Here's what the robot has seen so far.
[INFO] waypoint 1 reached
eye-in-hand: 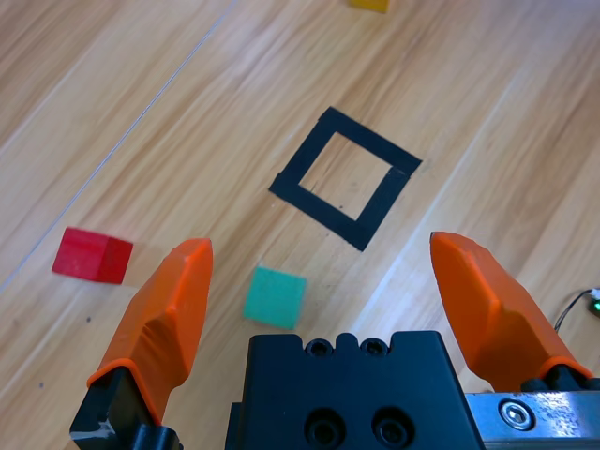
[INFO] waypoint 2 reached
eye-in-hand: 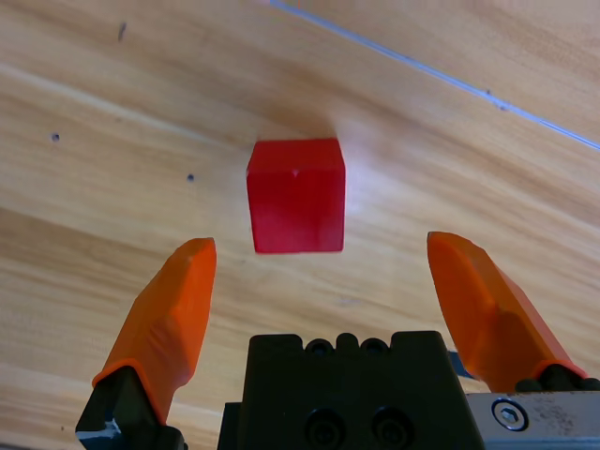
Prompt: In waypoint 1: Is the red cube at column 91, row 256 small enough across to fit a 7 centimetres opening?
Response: Yes.

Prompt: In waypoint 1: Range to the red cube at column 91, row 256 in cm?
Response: 29.9 centimetres.

